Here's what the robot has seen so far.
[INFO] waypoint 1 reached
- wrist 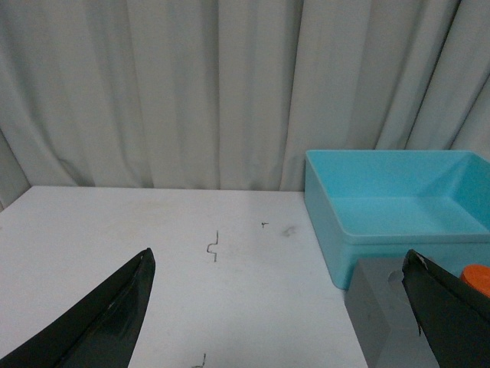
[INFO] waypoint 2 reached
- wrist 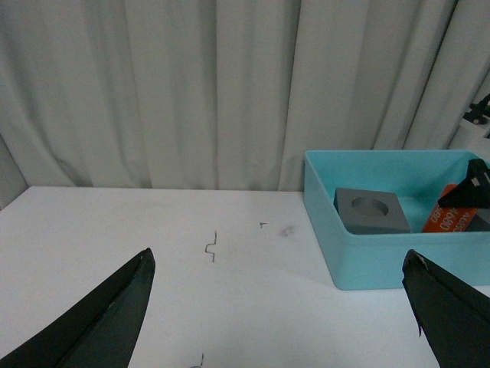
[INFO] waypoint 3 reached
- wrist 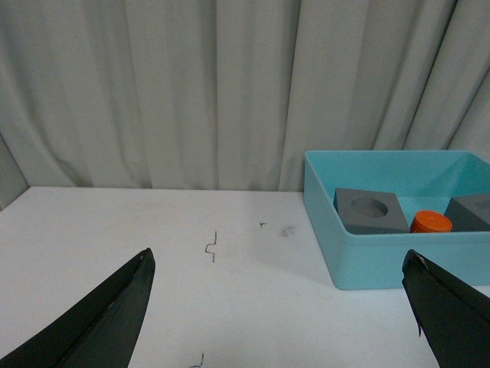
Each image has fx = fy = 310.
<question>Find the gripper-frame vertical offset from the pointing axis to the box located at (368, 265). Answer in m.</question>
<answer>0.203 m down</answer>
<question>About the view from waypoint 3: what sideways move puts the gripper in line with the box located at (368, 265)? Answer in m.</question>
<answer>0.145 m right</answer>
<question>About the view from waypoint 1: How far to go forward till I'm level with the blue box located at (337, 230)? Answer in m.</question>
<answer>approximately 0.230 m</answer>
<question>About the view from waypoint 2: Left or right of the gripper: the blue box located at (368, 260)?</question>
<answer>right</answer>
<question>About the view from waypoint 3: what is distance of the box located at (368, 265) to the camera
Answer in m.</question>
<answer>approximately 0.380 m</answer>
